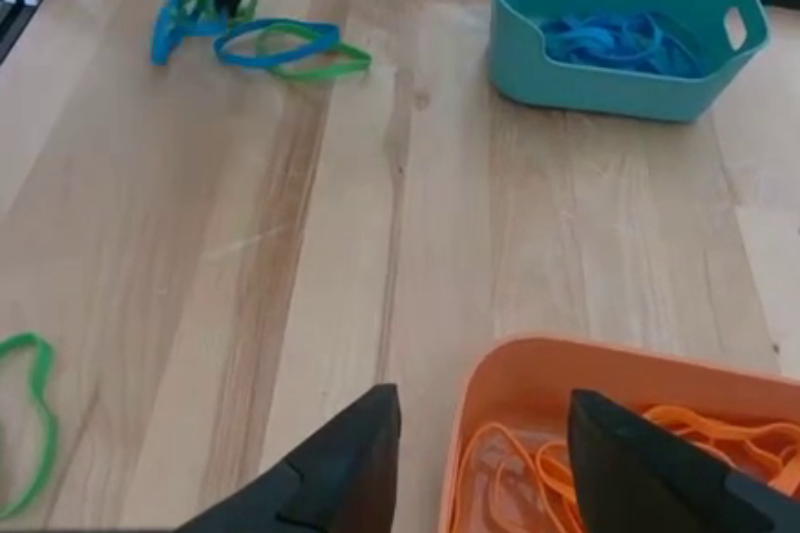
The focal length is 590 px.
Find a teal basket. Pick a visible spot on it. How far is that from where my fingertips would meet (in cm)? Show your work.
Where the fingertips would meet: pixel (491, 411), depth ≈ 10.9 cm
Teal basket: pixel (705, 6), depth ≈ 37.1 cm
Ahead = object depth − fingertip depth = 37.1 − 10.9 = 26.2 cm
Right of the fingertips ≈ 16.2 cm
Down from the fingertips ≈ -21.1 cm
Straight-line distance = √(ahead² + right² + down²) = √(26.2² + 16.2² + (-21.1)²) = 37.3 cm
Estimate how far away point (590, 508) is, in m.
0.10
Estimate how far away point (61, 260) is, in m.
0.27
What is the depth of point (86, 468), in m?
0.22
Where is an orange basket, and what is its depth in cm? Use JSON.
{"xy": [537, 367], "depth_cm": 21.7}
